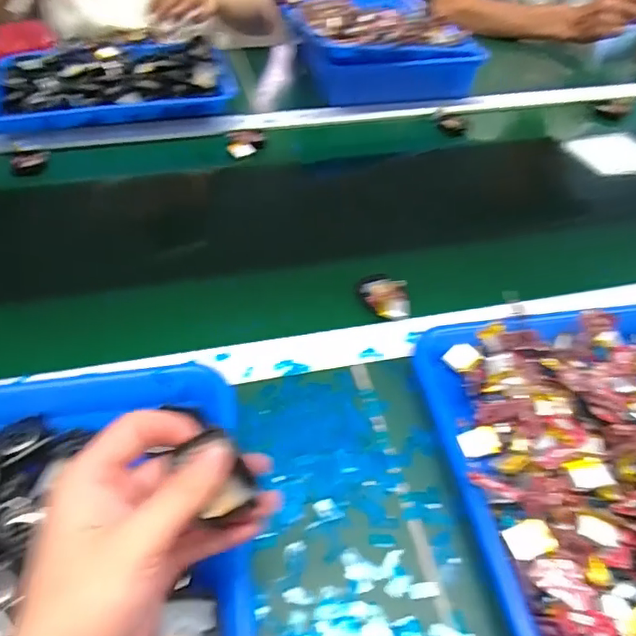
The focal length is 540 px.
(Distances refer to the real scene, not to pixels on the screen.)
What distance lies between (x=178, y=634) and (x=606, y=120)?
2.820 ft

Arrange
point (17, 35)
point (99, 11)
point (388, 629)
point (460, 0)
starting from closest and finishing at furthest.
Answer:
point (388, 629) → point (99, 11) → point (460, 0) → point (17, 35)

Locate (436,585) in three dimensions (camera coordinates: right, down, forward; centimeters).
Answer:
(7.3, 16.4, 33.0)

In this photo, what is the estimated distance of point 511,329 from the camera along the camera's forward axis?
1.424 ft

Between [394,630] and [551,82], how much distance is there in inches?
39.43

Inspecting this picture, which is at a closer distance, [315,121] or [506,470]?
[506,470]

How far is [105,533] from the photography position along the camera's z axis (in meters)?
0.233

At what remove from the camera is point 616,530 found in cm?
31.2

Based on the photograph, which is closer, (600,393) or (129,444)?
(129,444)

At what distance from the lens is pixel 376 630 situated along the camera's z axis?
0.312 meters

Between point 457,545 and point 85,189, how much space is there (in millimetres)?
1234

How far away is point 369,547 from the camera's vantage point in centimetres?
34.6

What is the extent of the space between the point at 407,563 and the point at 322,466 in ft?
0.273

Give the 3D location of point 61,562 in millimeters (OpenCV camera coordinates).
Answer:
(-107, 102, 223)

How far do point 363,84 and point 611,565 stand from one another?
62.0cm

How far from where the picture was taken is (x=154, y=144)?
75.5cm

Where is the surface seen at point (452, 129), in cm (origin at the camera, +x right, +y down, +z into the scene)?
(18.9, -26.6, 75.8)

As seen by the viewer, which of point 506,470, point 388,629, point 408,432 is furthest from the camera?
point 408,432

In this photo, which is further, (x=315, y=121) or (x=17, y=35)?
(x=17, y=35)

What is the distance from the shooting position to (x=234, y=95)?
73.2 cm

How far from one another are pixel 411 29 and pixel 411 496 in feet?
2.140

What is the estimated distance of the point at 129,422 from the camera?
10.69 inches

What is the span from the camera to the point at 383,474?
0.379 m
